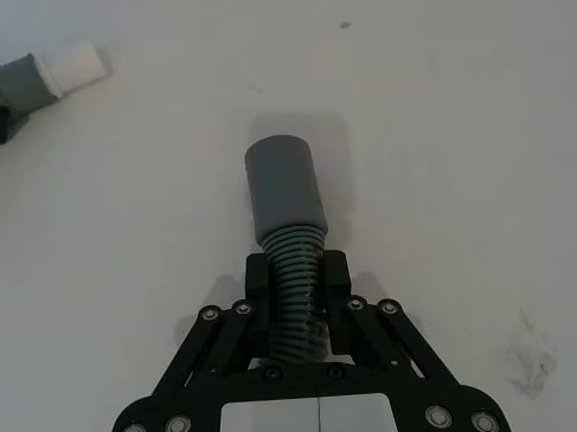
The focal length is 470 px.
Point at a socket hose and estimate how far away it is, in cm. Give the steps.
Pixel: (288, 210)
Edges: (264, 253), (324, 245)
Apparent size = √((324 − 264)² + (253 − 245)²) = 61 px
Physical size ≈ 2.2 cm
Depth = focal length × physical size / apparent size = 470 × 2.2 / 61 = 17.0 cm
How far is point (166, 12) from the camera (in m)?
0.260
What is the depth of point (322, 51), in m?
0.238
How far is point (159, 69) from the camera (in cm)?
24.4
